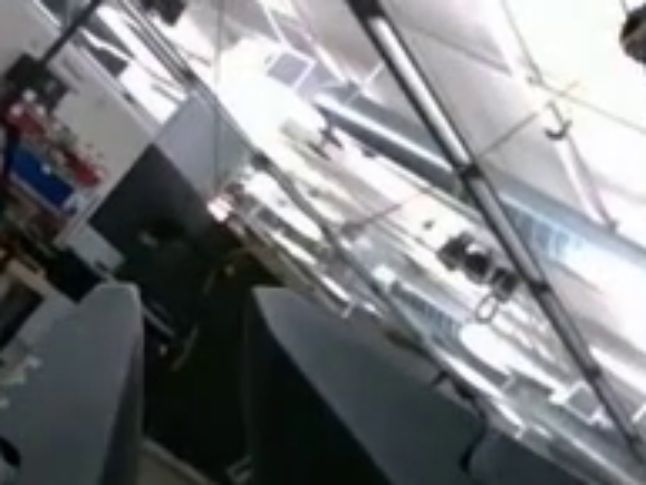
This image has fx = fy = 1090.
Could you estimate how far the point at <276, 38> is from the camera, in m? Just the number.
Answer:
4.633
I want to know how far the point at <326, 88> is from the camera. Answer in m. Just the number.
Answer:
4.666
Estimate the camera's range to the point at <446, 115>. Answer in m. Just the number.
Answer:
4.507
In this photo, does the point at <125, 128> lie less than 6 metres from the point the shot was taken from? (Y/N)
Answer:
Y.
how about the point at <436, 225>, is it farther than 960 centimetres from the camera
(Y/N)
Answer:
N.
